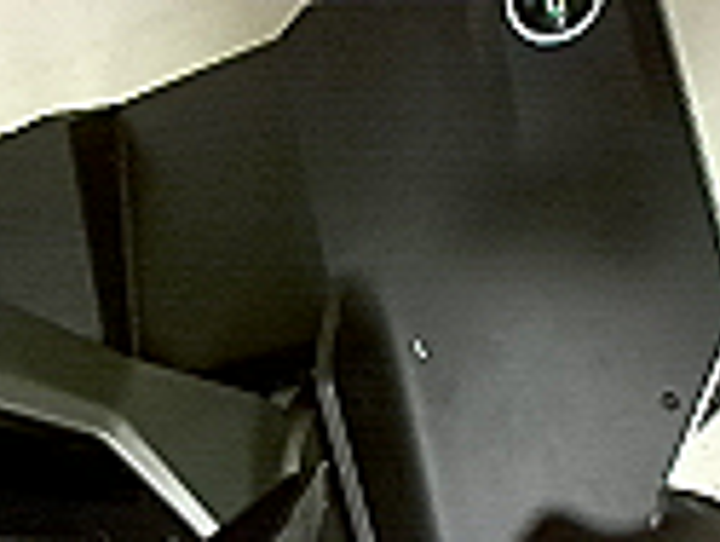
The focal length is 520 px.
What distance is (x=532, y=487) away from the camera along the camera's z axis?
287 millimetres

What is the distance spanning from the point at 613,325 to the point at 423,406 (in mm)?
118

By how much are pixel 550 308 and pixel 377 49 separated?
0.613 feet

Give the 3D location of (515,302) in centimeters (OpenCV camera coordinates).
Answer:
(9.0, 1.8, 29.4)

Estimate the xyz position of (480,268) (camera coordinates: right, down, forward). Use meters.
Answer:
(0.071, -0.002, 0.300)

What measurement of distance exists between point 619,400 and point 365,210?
0.597 ft

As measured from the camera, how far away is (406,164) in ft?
1.03

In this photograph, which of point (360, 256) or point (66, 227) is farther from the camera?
point (66, 227)

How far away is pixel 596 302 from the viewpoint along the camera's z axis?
0.28 m

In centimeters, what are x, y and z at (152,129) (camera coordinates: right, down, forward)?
(-16.9, -11.6, 44.5)

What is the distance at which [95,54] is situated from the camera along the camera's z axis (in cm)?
72.9

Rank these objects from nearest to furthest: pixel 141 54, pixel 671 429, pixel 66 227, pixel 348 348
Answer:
1. pixel 671 429
2. pixel 348 348
3. pixel 66 227
4. pixel 141 54

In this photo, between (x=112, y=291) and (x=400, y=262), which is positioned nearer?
(x=400, y=262)

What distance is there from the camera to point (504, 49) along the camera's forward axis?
0.29m

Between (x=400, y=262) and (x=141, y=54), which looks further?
(x=141, y=54)

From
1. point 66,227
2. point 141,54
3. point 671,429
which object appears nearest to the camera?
point 671,429

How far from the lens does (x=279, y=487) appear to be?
0.12 metres

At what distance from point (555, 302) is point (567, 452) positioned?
0.08 metres

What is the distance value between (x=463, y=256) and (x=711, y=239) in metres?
0.13

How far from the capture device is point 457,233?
0.30 metres

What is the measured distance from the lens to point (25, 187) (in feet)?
1.44

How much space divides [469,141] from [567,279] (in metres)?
0.10

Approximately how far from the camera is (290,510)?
10.4 cm
